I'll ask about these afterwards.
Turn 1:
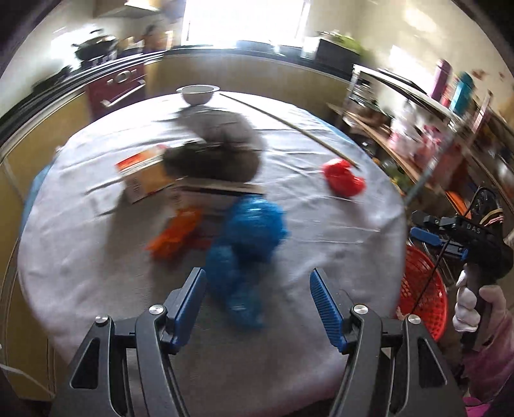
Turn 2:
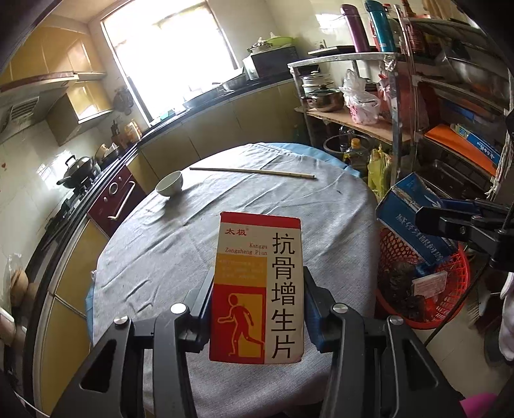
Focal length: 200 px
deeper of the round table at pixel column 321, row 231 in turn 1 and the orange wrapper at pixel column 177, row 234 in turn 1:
the round table
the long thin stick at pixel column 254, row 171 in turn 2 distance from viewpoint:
58.2 centimeters
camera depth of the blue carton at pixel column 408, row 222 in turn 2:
11.6 centimeters
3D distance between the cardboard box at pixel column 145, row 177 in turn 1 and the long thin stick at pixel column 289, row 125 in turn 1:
41.2 centimeters
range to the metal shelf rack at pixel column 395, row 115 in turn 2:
42.4 centimeters
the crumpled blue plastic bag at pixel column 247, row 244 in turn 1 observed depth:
17.9 centimeters
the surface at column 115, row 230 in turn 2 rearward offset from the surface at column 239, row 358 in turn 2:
74.6 centimeters
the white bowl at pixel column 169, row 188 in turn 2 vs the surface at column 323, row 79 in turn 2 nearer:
the white bowl at pixel column 169, row 188 in turn 2
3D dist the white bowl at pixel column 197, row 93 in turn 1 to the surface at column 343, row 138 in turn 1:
43.2 centimeters
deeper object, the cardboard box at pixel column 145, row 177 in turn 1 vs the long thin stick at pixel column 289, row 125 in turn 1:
the long thin stick
